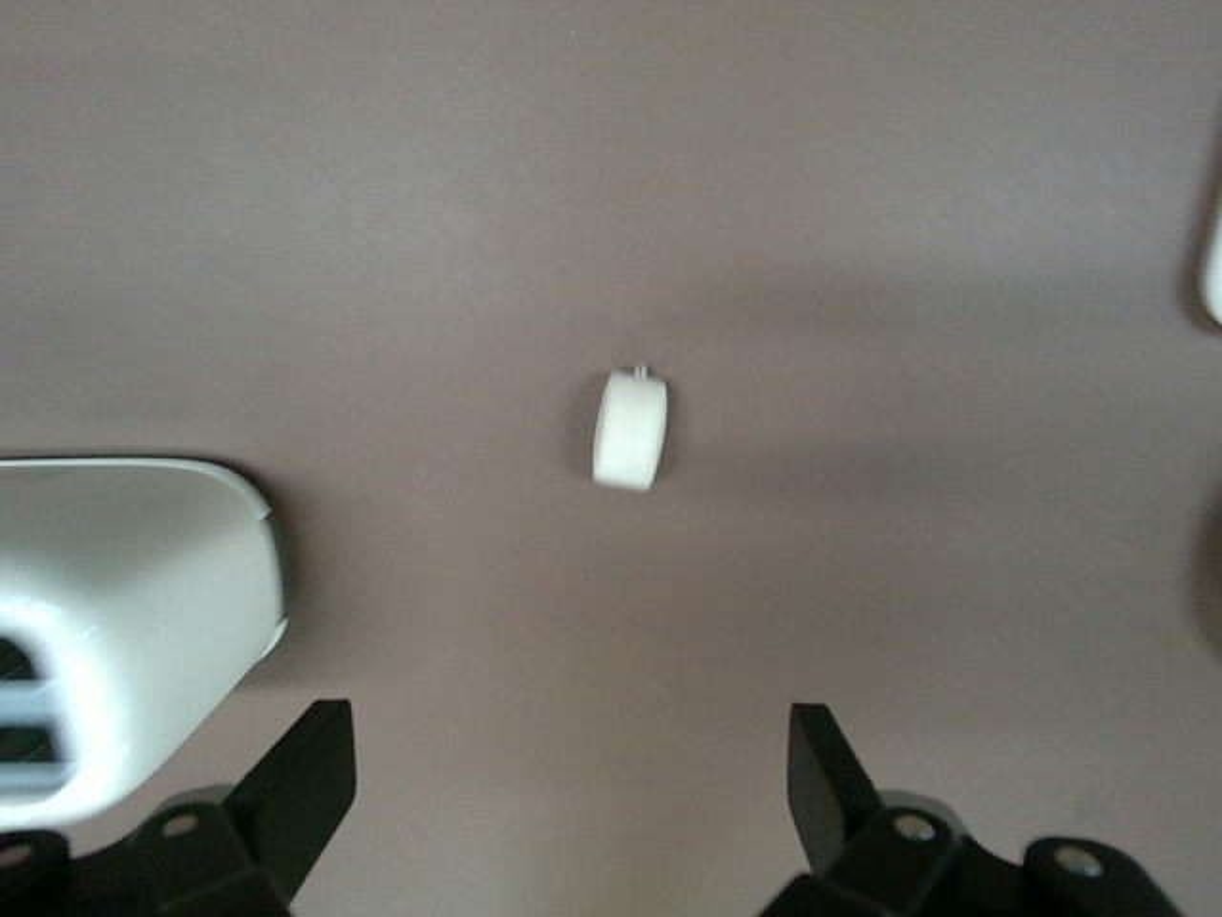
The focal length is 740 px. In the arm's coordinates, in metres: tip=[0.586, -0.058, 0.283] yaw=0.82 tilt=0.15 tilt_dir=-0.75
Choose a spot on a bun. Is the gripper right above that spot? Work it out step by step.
Bun: at (631, 428)
Where the gripper would land: (598, 468)
Error right in the image ~ 0.018 m
Error up in the image ~ 0.023 m
Image right, in the arm's axes = (cos(yaw), sin(yaw)) = (cos(0.82), sin(0.82)) = (0.682, 0.731)
Image up, in the arm's axes = (-sin(yaw), cos(yaw)) = (-0.731, 0.682)
Move = error right * image right + error up * image up = 0.018 * (0.682, 0.731) + 0.023 * (-0.731, 0.682) = (-0.005, 0.029) m
Target = tip + move = (0.586, -0.058) + (-0.005, 0.029) = (0.581, -0.029) m
Length of the move = sqrt((-0.005)**2 + 0.029**2) = 0.029 m
Lined up (within 0.02 m)? 0.029 >= 0.02, so no
